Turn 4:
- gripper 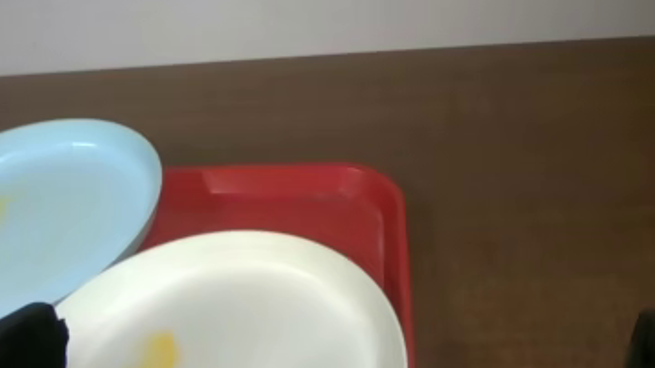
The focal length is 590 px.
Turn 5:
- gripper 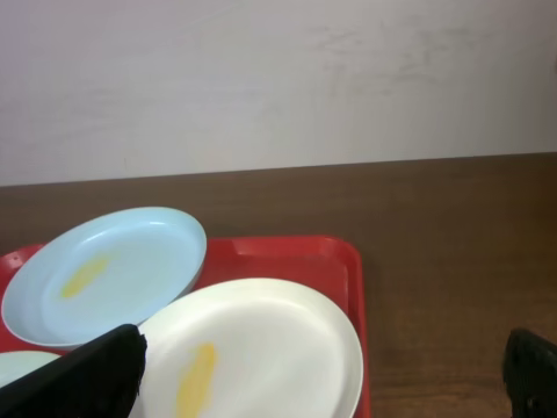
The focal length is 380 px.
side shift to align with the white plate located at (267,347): left: 4.4 cm
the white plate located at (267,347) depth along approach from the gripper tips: 15.5 cm
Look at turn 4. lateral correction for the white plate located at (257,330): left
